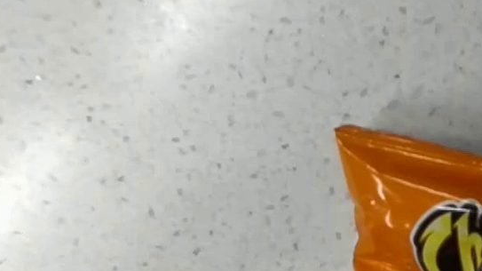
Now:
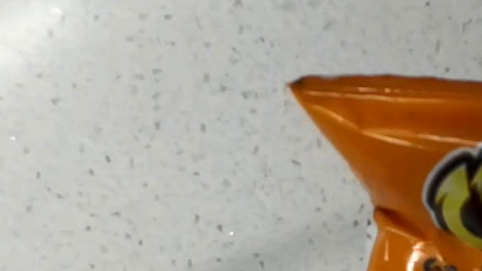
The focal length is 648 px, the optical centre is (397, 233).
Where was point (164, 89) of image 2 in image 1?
[295, 213]
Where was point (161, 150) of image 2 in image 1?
[304, 269]
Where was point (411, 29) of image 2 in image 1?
out of view
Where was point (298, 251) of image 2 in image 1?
out of view
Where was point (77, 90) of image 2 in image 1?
[215, 237]
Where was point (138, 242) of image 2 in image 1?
out of view
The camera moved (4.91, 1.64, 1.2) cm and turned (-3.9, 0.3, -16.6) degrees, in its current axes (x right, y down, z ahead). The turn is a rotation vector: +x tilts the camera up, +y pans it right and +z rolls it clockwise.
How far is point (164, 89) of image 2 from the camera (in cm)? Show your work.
Same point in image 1: (295, 213)
Lens distortion: small
Corrected for the turn = (295, 213) rotated by (3.9, -0.3, 16.6) degrees = (307, 140)
Disparity in x = 307 − 164 = 143 px
Pixels from centre = 307 − 397 = -90 px
Depth = (focal length × move right − pixels from centre × move ahead) / disparity = (648 × 4.91 − (-90) × 1.2) / 143 = (3181.68 − (-108)) / 143 = 3289.68 / 143 = 23.0 cm
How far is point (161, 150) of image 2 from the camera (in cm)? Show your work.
Same point in image 1: (304, 269)
Lens distortion: small
Corrected for the turn = (304, 269) rotated by (3.9, -0.3, 16.6) degrees = (301, 197)
Disparity in x = 301 − 161 = 140 px
Pixels from centre = 301 − 397 = -96 px
Depth = (focal length × move right − pixels from centre × move ahead) / disparity = (648 × 4.91 − (-96) × 1.2) / 140 = (3181.68 − (-115.2)) / 140 = 3296.88 / 140 = 23.5 cm
